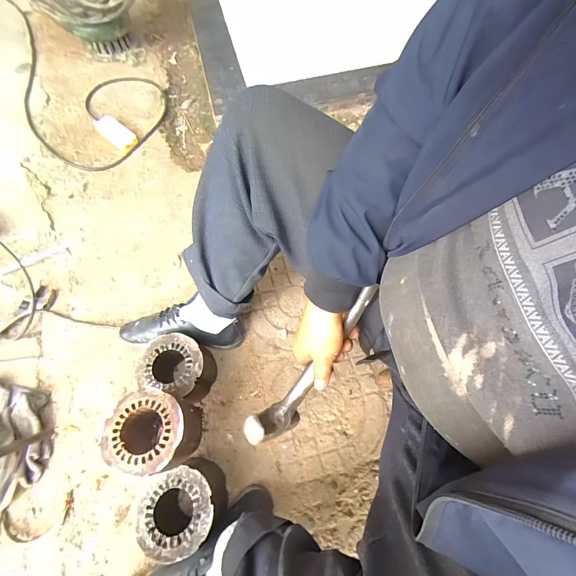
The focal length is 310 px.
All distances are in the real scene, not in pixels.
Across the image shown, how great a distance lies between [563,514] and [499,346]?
0.107 m

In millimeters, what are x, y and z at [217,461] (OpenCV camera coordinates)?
(-145, 359, 641)

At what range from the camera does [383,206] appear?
32.8 centimetres

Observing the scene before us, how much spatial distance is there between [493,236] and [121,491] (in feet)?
2.539

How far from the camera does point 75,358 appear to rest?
739 mm

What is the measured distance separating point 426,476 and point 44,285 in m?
0.958

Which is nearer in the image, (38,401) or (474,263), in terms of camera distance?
(474,263)

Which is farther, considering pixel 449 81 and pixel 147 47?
pixel 147 47

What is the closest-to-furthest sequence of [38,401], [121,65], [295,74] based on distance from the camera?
[38,401] < [121,65] < [295,74]

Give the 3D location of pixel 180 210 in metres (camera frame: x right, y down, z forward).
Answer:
(-0.313, -0.225, 0.902)

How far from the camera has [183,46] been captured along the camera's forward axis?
120.0 cm

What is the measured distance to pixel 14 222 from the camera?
847mm

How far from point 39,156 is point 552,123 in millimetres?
1196

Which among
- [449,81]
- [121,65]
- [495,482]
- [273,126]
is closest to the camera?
[495,482]

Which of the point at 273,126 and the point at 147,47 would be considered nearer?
the point at 273,126

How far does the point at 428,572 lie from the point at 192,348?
0.497 meters

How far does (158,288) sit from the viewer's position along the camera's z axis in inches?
31.89

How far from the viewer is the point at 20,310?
775mm

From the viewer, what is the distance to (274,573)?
1.259 ft

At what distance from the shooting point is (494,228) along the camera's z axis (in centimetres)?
20.3

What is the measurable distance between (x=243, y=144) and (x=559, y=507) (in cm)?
41.1

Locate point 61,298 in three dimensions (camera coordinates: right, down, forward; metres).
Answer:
(-0.583, 0.027, 0.797)

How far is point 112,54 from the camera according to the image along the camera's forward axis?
1150 millimetres
